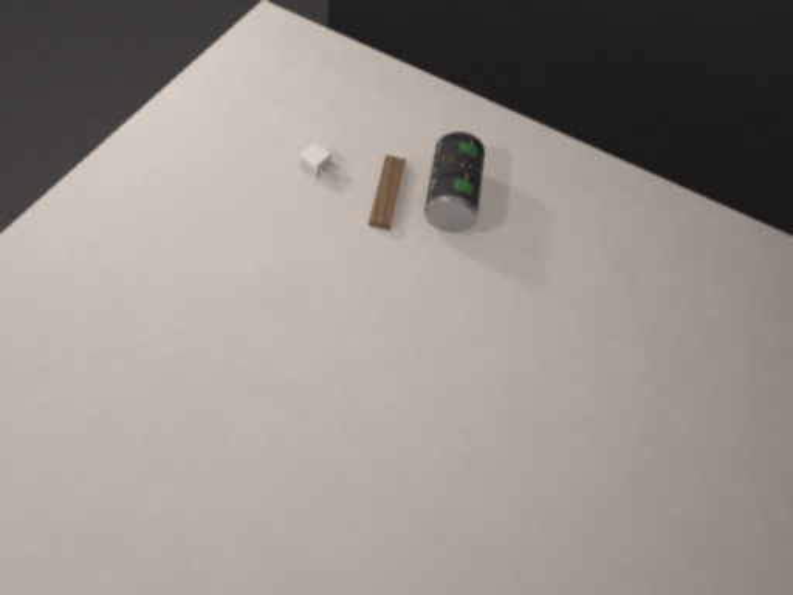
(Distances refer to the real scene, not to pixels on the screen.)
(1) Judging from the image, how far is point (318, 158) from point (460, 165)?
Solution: about 7 inches
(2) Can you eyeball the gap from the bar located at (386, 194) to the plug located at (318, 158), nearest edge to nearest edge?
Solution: about 2 inches
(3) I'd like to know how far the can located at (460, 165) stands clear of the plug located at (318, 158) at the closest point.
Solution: about 5 inches
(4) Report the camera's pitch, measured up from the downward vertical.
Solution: about 34 degrees
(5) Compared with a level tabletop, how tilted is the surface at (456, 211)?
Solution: about 89 degrees
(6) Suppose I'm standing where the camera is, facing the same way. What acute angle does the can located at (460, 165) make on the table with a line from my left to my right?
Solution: about 81 degrees
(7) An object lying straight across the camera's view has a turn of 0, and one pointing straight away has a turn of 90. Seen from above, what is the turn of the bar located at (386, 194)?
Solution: about 80 degrees
